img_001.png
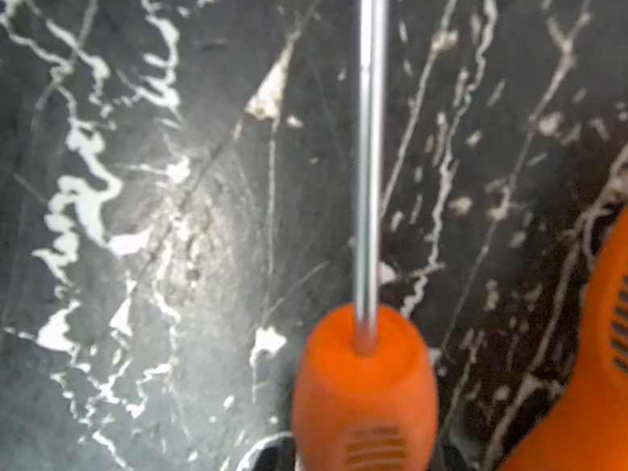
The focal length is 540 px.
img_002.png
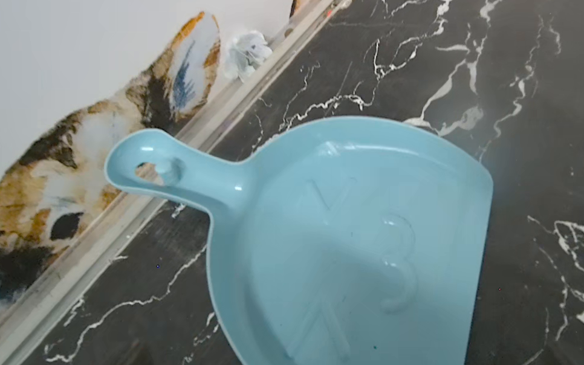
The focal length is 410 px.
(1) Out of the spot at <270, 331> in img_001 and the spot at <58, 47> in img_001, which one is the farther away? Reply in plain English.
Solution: Of the spot at <270, 331> in img_001 and the spot at <58, 47> in img_001, the one sitting further away is the spot at <270, 331> in img_001.
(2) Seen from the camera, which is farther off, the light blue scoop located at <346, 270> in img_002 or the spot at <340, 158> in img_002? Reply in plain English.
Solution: Of the light blue scoop located at <346, 270> in img_002 and the spot at <340, 158> in img_002, the camera is farther from the spot at <340, 158> in img_002.
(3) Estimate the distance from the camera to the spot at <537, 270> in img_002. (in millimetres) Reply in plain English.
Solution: The camera sees the spot at <537, 270> in img_002 at a depth of 186 mm.
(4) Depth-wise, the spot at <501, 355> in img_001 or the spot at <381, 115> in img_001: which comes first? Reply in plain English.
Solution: Of the two, the spot at <501, 355> in img_001 and the spot at <381, 115> in img_001, the one nearest the camera is the spot at <381, 115> in img_001.
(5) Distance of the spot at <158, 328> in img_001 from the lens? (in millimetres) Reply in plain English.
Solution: The distance between the lens and the spot at <158, 328> in img_001 is 98 mm.
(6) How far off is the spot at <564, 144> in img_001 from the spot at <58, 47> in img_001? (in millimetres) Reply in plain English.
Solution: The spot at <564, 144> in img_001 lies at a distance from the spot at <58, 47> in img_001 of about 72 mm.
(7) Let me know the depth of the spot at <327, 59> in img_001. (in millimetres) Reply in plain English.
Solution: The spot at <327, 59> in img_001 appears at a camera distance of 72 mm.
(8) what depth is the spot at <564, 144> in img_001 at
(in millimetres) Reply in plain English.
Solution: Looking through the camera, the spot at <564, 144> in img_001 is about 74 mm away.
